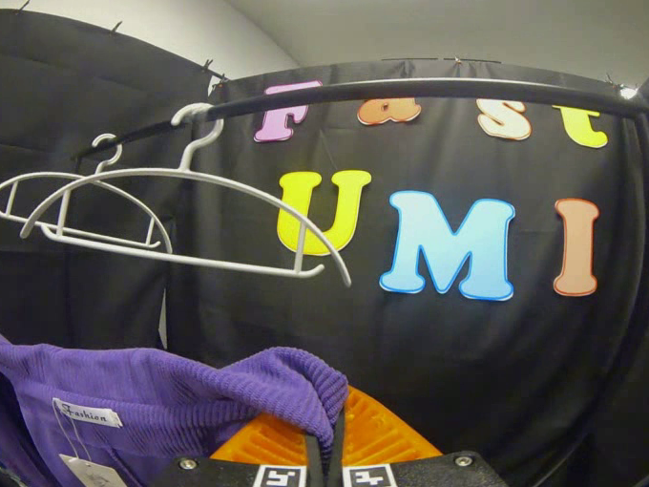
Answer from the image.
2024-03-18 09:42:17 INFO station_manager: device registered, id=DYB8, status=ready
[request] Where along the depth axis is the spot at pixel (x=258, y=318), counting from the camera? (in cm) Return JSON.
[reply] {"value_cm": 95.8}
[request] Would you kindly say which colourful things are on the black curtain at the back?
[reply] Cut-out letters
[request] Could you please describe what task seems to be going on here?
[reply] A gripper seems to be handling a purple garment near a clothes rail, perhaps to hang it up.
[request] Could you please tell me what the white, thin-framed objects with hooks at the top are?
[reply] Clothes hangers
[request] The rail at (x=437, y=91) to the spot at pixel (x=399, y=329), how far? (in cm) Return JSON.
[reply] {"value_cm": 73.1}
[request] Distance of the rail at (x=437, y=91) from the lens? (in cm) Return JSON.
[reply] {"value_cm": 20.2}
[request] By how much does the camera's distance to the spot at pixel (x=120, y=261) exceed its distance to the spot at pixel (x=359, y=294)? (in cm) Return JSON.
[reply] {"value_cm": 13.3}
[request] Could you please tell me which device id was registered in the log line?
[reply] DYB8
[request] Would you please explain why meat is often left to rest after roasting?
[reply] Resting helps the meat hold on to its juices, so it stays moist when it is sliced.
